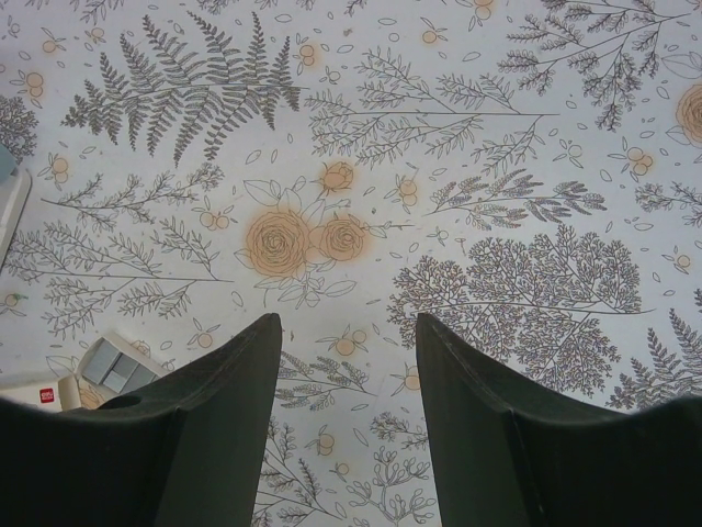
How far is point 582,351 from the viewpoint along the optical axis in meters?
0.263

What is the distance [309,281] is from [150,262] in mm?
104

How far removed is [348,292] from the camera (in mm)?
270

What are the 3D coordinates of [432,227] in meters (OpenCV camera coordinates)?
(0.051, -0.025, 0.268)

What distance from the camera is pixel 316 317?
0.270 meters

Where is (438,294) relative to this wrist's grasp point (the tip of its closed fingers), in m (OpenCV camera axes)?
(0.055, -0.003, 0.118)

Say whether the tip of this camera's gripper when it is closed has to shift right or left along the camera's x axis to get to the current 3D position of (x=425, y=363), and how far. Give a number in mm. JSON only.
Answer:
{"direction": "right", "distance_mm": 23}

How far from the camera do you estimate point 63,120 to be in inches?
11.03

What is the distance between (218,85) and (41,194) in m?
0.137

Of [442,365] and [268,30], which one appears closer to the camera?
[442,365]

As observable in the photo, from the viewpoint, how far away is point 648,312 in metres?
0.262

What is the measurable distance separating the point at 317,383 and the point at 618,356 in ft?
0.609

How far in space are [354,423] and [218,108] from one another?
0.218 metres

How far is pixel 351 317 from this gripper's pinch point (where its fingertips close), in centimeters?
12.1

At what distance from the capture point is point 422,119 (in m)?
0.270

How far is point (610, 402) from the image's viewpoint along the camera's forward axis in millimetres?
261

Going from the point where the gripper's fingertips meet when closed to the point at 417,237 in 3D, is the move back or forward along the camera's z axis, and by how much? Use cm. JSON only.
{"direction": "forward", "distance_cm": 12.0}

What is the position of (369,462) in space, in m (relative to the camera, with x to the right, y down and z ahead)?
(0.011, 0.121, 0.267)

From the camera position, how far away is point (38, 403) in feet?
0.846

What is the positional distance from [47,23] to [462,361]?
34.4 centimetres

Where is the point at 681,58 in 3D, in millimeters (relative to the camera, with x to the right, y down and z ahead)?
(205, -130, 264)

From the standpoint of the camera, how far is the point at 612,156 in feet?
0.868

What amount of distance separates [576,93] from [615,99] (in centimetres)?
2.5

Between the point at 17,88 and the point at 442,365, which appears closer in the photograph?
the point at 442,365
